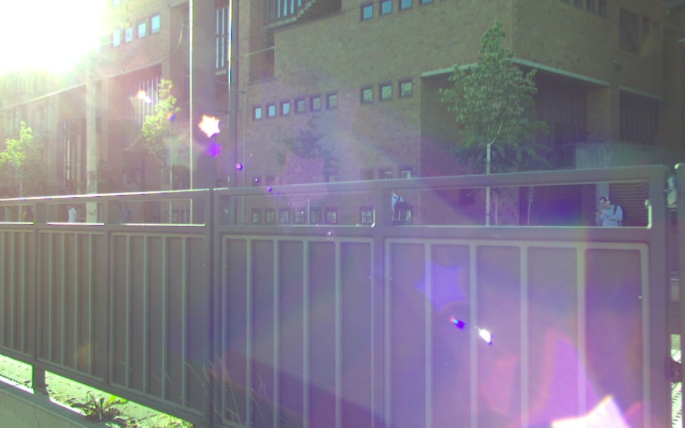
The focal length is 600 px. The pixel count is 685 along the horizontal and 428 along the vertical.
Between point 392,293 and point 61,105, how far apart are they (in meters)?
51.1

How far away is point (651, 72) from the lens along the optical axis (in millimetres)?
35928

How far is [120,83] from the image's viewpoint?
4850 cm

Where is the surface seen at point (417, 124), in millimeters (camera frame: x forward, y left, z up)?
(30192, -3741, 4343)

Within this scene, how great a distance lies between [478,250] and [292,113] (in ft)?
72.4

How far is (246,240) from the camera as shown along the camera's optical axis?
1998 centimetres

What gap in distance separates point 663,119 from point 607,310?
114 ft

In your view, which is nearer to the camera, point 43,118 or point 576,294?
point 576,294

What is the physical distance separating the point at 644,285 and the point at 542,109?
22334 millimetres

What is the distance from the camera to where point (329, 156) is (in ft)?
97.1

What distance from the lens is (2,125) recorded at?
60362 millimetres

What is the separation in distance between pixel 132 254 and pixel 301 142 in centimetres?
1297

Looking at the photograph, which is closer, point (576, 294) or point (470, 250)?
point (576, 294)

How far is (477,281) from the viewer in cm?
1206

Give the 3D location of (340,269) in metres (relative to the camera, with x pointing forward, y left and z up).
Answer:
(14.13, 0.07, -1.26)

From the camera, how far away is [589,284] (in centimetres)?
1085

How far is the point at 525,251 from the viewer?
47.5ft

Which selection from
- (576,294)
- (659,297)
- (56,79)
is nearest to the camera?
(659,297)

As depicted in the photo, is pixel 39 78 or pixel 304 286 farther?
pixel 39 78

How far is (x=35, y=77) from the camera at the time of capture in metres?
56.1

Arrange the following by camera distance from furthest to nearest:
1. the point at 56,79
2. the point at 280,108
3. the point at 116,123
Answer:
the point at 56,79 > the point at 116,123 > the point at 280,108

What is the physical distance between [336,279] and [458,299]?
3.94 m

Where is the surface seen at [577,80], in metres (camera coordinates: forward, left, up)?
(31.14, -11.86, 6.60)
